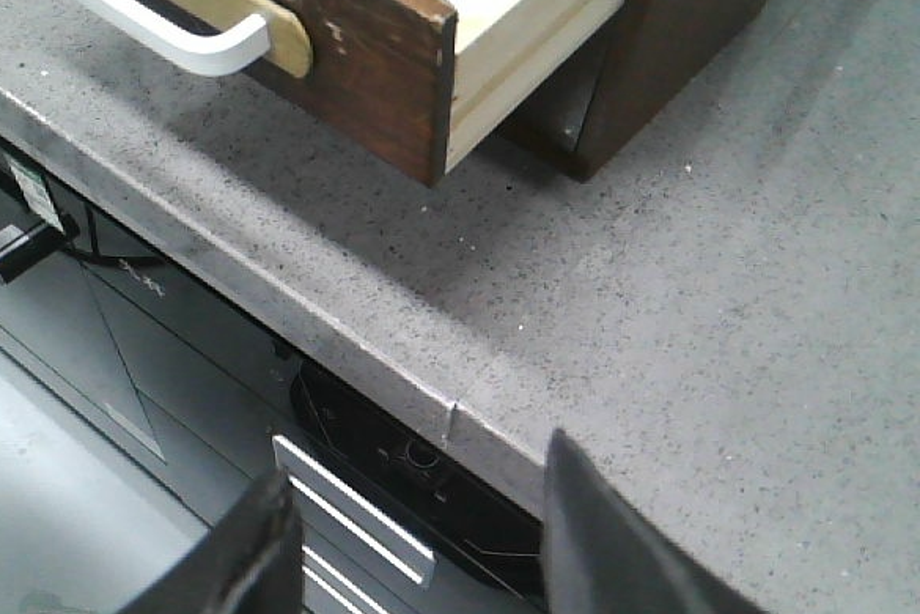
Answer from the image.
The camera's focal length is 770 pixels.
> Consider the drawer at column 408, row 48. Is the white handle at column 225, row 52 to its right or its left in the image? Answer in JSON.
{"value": "left"}
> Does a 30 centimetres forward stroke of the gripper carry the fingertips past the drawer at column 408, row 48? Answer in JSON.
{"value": true}
